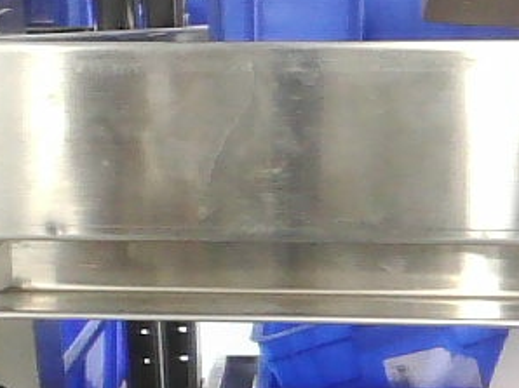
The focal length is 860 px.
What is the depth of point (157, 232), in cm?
30.5
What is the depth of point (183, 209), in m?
0.303
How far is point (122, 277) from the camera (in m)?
0.342
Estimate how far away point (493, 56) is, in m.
0.283
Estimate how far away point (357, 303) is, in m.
0.338
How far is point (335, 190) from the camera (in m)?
0.297
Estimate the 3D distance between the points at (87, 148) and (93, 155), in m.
0.003
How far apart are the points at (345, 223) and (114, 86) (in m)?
0.093
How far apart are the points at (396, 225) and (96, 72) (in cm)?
11.6
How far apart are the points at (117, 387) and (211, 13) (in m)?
0.810
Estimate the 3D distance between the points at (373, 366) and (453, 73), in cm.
68.9
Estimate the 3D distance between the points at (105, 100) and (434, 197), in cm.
11.8
